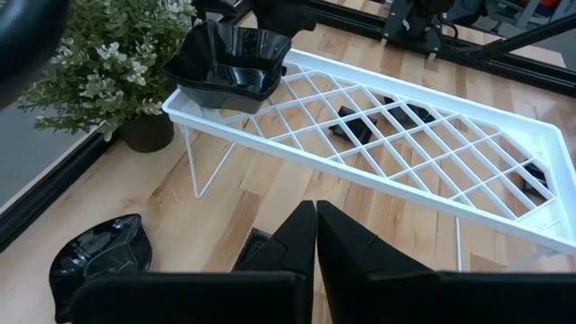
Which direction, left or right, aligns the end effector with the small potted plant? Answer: Left
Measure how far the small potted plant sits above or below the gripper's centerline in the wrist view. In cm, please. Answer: 3.1 centimeters up
